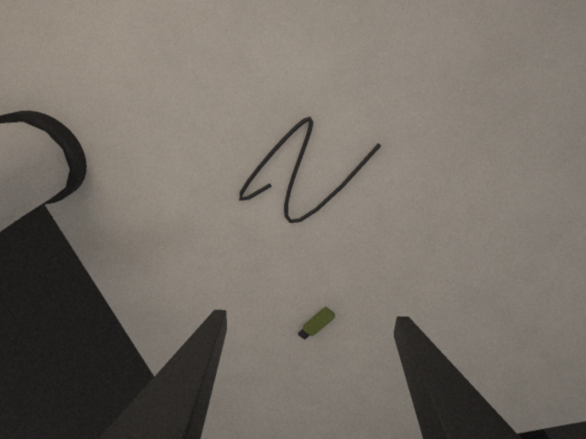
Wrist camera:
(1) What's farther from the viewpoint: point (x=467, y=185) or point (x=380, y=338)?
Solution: Point (x=380, y=338).
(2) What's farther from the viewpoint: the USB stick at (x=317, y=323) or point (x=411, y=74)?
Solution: The USB stick at (x=317, y=323).
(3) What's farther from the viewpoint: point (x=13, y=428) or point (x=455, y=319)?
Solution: Point (x=13, y=428).
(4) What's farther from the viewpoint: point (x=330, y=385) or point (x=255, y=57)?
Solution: Point (x=330, y=385).
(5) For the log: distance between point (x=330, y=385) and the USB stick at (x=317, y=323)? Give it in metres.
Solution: About 0.12 meters.
